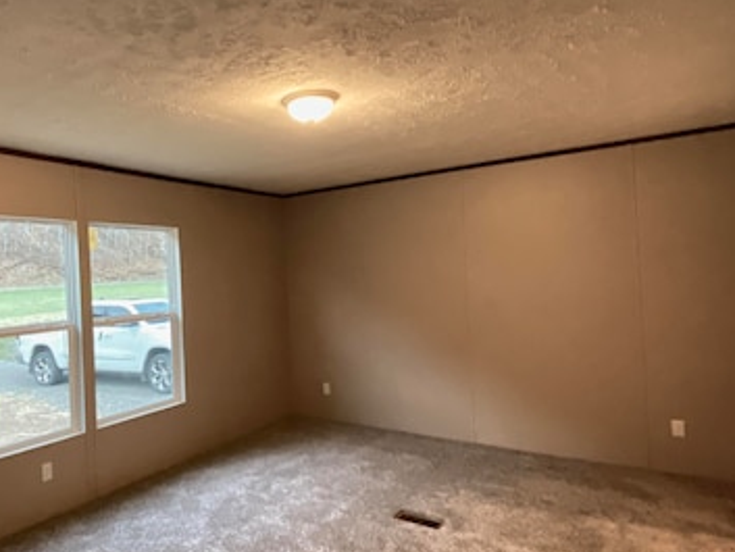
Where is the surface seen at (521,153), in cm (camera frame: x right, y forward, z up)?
(108, 450, 91)

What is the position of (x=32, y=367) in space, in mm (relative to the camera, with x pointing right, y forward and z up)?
(-2157, 3316, -597)

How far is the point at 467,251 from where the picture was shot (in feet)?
16.0

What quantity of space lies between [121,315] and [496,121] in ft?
9.25

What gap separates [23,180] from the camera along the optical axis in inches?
124

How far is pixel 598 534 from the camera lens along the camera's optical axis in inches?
134

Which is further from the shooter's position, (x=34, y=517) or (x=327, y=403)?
(x=327, y=403)

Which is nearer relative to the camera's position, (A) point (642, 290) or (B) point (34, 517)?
(B) point (34, 517)

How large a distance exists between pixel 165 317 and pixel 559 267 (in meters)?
3.02

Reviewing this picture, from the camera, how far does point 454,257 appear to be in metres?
4.92

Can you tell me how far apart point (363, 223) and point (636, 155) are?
2096mm

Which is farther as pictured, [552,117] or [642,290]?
[642,290]

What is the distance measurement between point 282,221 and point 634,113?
10.4ft

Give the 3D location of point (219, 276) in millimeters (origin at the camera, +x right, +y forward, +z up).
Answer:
(-1317, 4859, 0)

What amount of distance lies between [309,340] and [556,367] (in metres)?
2.19

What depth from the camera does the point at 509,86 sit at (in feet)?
9.21

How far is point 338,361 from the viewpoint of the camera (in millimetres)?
5480

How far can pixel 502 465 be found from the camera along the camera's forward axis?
443 centimetres

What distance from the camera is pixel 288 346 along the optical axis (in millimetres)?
5722

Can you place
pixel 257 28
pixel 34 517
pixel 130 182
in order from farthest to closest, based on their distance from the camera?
pixel 130 182 → pixel 34 517 → pixel 257 28

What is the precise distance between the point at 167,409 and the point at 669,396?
11.5 feet

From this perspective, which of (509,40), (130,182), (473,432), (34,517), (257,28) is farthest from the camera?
(473,432)

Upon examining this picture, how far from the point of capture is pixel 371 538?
3.20 meters
